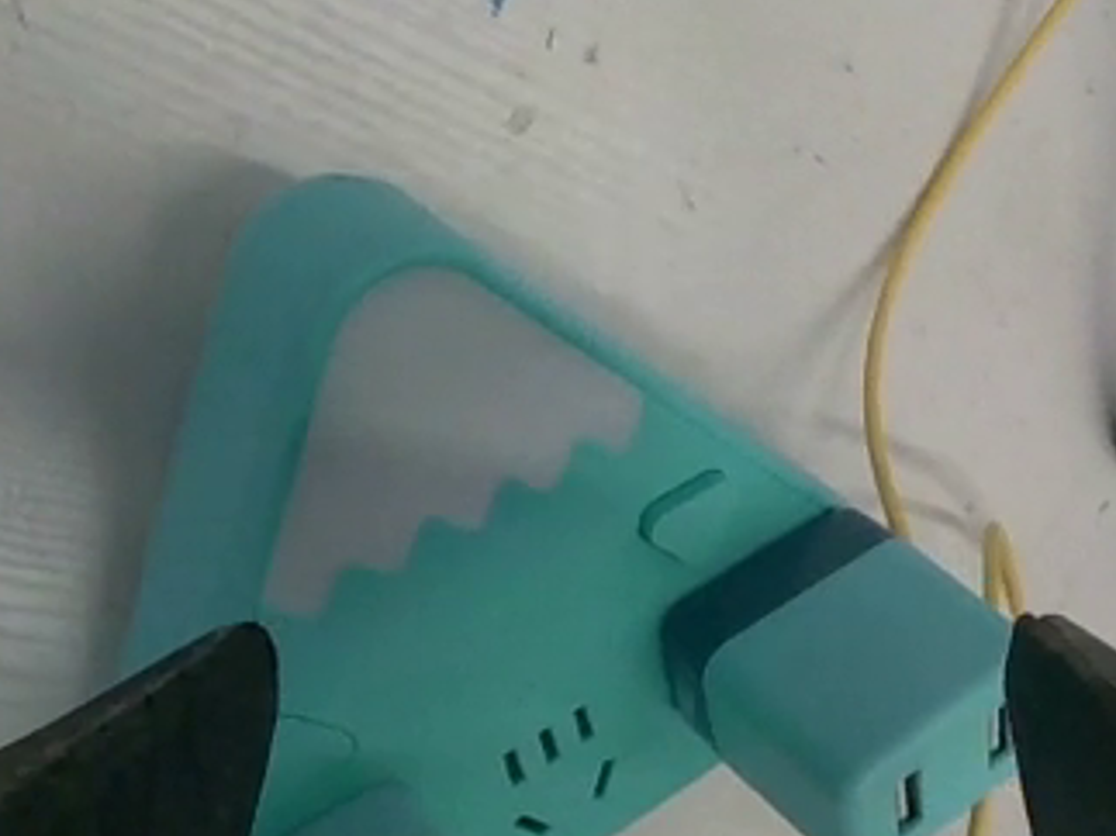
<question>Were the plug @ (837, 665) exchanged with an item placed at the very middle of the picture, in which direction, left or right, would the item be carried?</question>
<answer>Right</answer>
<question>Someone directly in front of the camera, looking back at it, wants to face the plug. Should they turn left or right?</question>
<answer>Left</answer>
